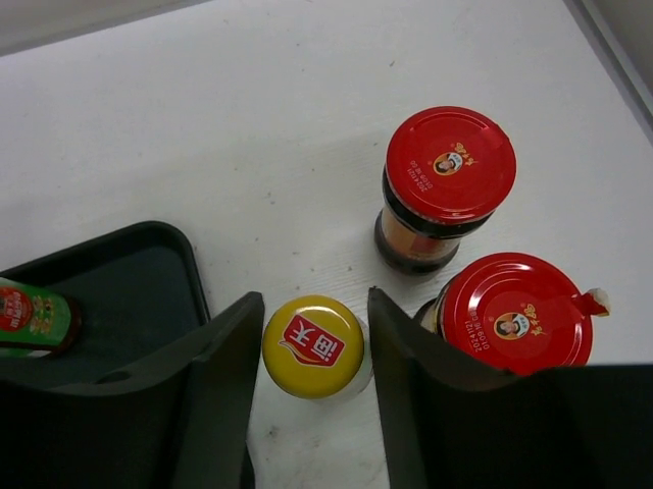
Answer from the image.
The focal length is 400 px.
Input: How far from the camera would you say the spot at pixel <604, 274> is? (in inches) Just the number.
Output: 12
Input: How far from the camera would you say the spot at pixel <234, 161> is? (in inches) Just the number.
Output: 14
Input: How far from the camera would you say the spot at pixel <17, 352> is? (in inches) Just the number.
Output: 11
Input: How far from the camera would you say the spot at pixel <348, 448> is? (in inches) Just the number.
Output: 11
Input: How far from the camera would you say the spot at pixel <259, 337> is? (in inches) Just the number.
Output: 6
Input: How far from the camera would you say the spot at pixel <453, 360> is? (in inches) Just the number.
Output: 3
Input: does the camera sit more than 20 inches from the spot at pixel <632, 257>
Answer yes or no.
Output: no
